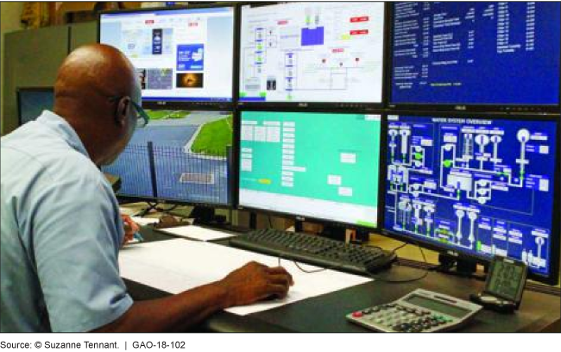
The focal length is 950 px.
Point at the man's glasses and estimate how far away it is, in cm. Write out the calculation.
Pixel: (138, 110)
Edges: (110, 97), (148, 122)
Size in pixels = sqrt((148 - 110)^2 + (122 - 97)^2) = 45 px
Real size ≈ 9.8 cm
Depth = focal length * real size / size in pixels = 950 * 9.8 / 45 = 206.9 cm
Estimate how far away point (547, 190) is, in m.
1.985
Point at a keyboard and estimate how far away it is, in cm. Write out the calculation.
Pixel: (316, 251)
Edges: (231, 239), (390, 263)
Size in pixels = sqrt((390 - 231)^2 + (263 - 239)^2) = 161 px
Real size ≈ 40.3 cm
Depth = focal length * real size / size in pixels = 950 * 40.3 / 161 = 237.8 cm
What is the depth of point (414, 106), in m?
2.287
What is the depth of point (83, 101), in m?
1.896
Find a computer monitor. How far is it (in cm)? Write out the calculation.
Pixel: (477, 187)
Edges: (387, 153), (558, 218)
Size in pixels = sqrt((558 - 387)^2 + (218 - 153)^2) = 183 px
Real size ≈ 40.7 cm
Depth = focal length * real size / size in pixels = 950 * 40.7 / 183 = 211.3 cm
